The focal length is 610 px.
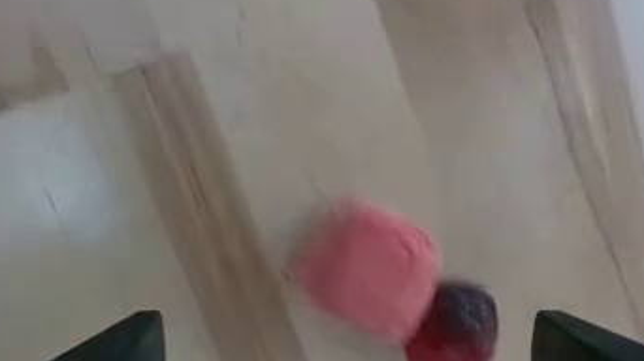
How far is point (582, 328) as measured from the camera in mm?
98

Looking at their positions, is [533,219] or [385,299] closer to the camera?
[385,299]

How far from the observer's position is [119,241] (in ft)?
0.441

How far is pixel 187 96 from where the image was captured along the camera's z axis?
0.451ft

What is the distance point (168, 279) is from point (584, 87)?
11.2 centimetres

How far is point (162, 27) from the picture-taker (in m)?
0.136

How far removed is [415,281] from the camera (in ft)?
0.408

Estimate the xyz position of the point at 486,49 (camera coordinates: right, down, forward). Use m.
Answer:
(0.040, -0.031, 0.152)

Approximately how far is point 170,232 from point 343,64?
0.055 meters

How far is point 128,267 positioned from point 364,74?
2.74 inches

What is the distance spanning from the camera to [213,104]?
0.139m

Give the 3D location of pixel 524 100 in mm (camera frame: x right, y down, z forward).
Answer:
(50, -19, 154)

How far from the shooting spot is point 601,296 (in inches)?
6.28

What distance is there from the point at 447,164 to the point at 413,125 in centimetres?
1.3

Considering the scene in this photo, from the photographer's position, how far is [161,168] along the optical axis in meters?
0.136

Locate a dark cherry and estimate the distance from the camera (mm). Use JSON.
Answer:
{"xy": [456, 329], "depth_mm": 129}
